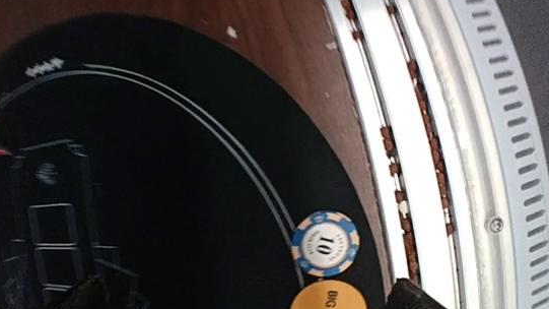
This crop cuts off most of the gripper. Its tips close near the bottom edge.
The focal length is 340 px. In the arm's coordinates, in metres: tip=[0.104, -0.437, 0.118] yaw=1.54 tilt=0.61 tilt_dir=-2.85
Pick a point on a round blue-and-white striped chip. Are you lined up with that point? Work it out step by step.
Round blue-and-white striped chip: at (326, 242)
Spot straight below the gripper: (284, 238)
Error right in the image ≈ 0.025 m
Error up in the image ≈ -0.001 m
Image right, in the arm's axes = (cos(yaw), sin(yaw)) = (cos(1.54), sin(1.54)) = (0.031, 1.000)
Image up, in the arm's axes = (-sin(yaw), cos(yaw)) = (-1.000, 0.031)
Move = error right × image right + error up × image up = 0.025 × (0.031, 1.000) + (-0.001) × (-1.000, 0.031) = (0.002, 0.025) m
Target = tip + move = (0.104, -0.437) + (0.002, 0.025) = (0.106, -0.412) m
Distance to move = √(0.002² + 0.025²) = 0.025 m
Lined up (within 0.02 m)? 0.025 ≥ 0.02, so no
